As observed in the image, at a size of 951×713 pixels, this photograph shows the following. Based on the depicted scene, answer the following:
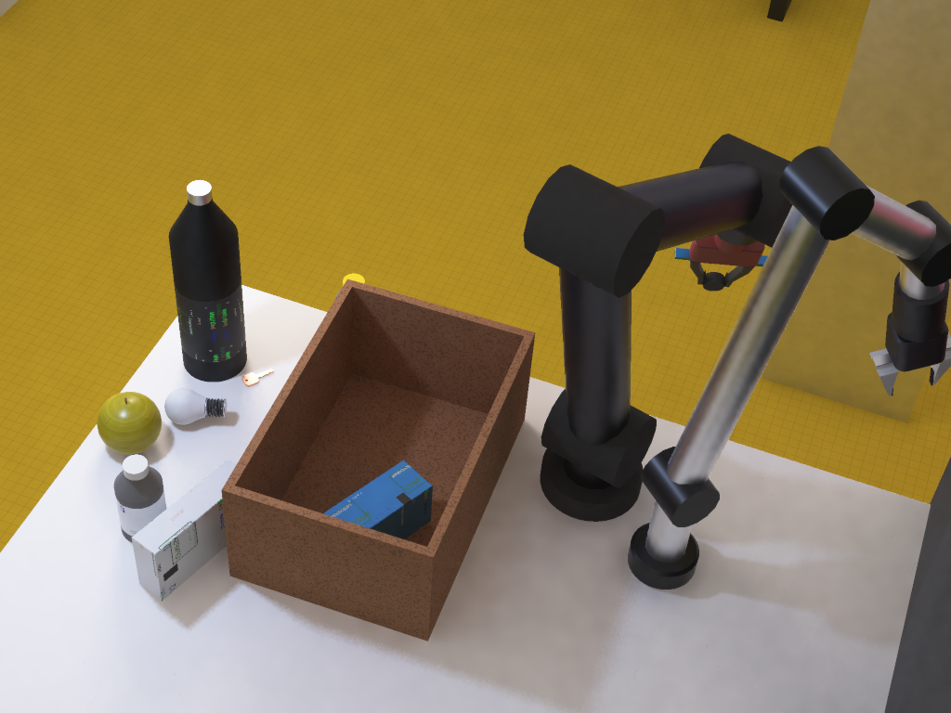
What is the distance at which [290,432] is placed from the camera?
6.334ft

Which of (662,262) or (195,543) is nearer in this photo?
(195,543)

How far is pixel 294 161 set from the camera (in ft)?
12.518

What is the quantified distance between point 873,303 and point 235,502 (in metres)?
1.760

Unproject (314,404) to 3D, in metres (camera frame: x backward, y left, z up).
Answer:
(-1.999, 0.209, -0.062)

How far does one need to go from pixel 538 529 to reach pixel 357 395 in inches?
12.82

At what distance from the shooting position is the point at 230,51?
161.86 inches

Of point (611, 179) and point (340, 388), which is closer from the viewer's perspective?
point (340, 388)

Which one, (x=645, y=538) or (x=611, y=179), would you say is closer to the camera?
(x=645, y=538)

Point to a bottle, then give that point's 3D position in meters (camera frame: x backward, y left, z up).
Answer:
[138, 495], at (-1.857, 0.406, -0.167)

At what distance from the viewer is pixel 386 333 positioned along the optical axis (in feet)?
6.745

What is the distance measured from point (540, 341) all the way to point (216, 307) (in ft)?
4.934

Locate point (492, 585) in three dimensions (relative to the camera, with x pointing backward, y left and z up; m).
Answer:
(-1.909, -0.021, -0.284)

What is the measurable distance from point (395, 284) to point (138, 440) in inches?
63.06

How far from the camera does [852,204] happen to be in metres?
1.530

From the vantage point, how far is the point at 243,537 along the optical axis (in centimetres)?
182.7

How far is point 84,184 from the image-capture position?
3.710 m

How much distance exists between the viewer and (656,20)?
4.326 metres
